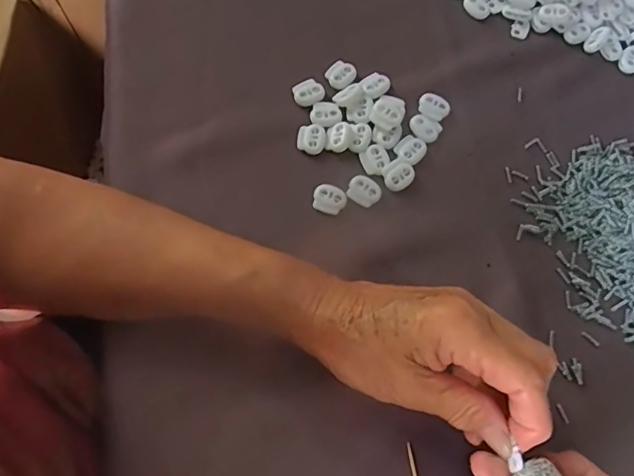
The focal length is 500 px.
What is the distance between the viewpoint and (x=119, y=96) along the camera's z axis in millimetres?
369

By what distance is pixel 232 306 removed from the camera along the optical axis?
0.263 m

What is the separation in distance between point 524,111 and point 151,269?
0.281 meters

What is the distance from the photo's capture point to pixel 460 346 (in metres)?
0.225

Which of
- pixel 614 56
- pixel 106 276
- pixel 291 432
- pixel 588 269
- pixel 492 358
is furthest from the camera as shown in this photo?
pixel 614 56

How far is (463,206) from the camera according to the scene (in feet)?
1.099

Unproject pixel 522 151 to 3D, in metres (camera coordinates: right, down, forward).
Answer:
(0.146, -0.061, 0.351)

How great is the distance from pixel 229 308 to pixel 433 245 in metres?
0.141

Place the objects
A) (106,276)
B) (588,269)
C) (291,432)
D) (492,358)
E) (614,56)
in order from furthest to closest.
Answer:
(614,56)
(588,269)
(291,432)
(106,276)
(492,358)

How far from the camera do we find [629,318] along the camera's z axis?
0.313m

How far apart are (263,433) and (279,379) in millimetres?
31

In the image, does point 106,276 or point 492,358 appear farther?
point 106,276

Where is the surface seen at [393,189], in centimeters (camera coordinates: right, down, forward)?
(5.2, -3.3, 33.6)

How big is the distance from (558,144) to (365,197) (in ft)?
0.480

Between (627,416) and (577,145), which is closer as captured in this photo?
(627,416)

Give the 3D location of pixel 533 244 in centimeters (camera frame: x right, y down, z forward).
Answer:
(14.3, 0.4, 32.7)

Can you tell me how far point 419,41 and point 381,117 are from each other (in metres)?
0.086

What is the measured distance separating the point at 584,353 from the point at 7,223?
0.338 m

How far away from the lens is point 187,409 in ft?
0.943

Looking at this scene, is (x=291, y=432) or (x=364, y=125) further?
(x=364, y=125)

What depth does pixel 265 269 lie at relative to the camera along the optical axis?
262 millimetres

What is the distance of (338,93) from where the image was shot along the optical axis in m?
0.359

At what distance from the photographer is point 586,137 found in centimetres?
35.4
